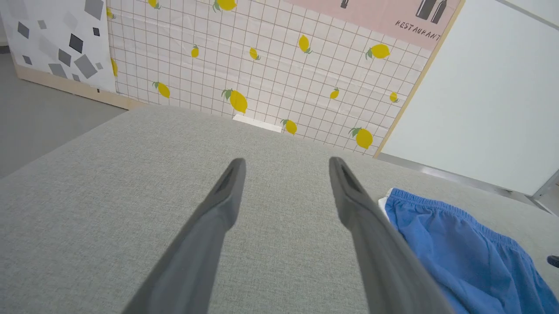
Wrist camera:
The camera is 0.197 m above the table.
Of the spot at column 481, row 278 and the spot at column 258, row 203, the spot at column 481, row 278 is higher.
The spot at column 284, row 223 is 0.000 m above the table.
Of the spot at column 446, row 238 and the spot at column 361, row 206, the spot at column 361, row 206 is higher.
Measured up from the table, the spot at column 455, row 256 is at 0.018 m.
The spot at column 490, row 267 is 0.035 m above the table.
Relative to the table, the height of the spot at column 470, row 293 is 0.025 m.
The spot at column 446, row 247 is 0.018 m above the table.
